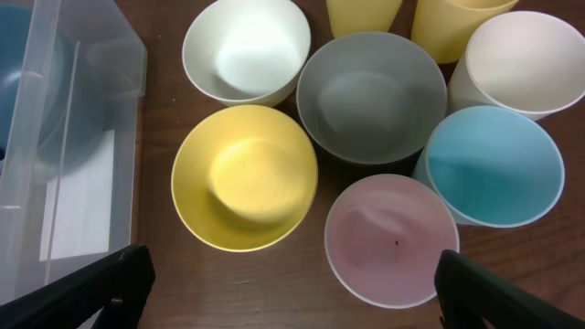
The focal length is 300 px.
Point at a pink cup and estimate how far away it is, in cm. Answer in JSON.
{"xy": [390, 228], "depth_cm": 24.8}
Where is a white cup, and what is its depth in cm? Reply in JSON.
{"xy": [247, 44], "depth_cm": 31.6}
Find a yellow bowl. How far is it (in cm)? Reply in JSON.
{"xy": [244, 177], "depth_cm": 27.8}
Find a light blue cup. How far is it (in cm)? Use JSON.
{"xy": [490, 165], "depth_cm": 23.0}
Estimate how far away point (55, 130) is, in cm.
18.4
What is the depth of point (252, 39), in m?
0.316
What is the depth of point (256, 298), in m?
0.250
